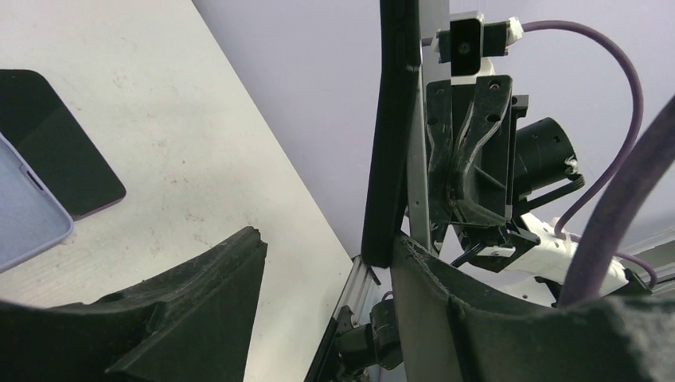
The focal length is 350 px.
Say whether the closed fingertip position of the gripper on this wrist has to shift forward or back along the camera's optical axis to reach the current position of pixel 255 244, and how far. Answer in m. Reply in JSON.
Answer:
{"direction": "back", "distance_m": 0.018}

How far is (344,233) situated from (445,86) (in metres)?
0.623

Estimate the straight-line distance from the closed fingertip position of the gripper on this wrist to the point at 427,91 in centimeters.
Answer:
14.4

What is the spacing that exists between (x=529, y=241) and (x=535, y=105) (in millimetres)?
469

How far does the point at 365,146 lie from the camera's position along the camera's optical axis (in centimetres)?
77.0

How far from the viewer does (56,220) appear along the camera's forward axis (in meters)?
0.291

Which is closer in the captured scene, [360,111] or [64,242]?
[64,242]

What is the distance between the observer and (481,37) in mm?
250

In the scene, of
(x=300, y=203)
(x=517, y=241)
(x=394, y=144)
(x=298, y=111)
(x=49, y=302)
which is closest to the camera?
(x=394, y=144)

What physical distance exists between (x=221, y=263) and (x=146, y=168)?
366 millimetres

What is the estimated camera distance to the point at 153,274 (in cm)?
34.9

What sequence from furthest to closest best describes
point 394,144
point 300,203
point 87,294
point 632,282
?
point 300,203, point 632,282, point 87,294, point 394,144

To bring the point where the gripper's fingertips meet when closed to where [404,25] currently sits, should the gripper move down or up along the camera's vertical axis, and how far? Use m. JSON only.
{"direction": "up", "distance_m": 0.068}

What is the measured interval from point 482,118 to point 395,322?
0.379 meters

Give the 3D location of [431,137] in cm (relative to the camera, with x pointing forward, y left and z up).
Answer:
(19.8, -5.5, 3.3)

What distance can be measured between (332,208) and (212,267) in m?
0.727

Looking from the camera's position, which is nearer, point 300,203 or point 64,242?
point 64,242

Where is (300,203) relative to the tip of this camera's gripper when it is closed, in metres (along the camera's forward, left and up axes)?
(0.563, 0.067, 0.000)

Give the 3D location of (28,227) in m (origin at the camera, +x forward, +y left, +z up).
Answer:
(0.271, 0.245, -0.025)

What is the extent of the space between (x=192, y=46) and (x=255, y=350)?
539mm

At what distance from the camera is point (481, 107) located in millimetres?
216

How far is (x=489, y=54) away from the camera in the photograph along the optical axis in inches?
10.17

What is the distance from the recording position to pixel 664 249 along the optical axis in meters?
0.723

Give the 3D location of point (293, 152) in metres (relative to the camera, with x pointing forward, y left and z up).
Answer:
(0.808, 0.099, 0.100)

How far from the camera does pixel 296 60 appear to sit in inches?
29.73

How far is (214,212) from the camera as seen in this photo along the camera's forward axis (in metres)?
0.473

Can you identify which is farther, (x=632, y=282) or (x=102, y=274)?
(x=632, y=282)
